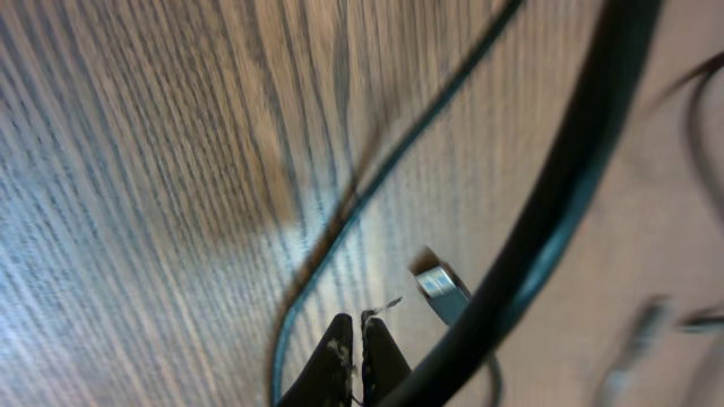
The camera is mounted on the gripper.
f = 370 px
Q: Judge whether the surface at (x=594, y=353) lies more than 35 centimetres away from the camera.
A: No.
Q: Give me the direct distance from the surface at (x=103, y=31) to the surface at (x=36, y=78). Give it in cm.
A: About 2.0 centimetres, straight-line.
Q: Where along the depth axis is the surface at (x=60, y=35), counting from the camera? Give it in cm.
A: Roughly 9.1 centimetres from the viewpoint.
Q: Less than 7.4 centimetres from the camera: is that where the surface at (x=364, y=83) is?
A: No.
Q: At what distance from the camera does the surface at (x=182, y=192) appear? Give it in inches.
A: Somewhere near 4.5 inches.
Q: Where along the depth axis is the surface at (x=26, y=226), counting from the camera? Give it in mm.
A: Roughly 101 millimetres from the viewpoint.
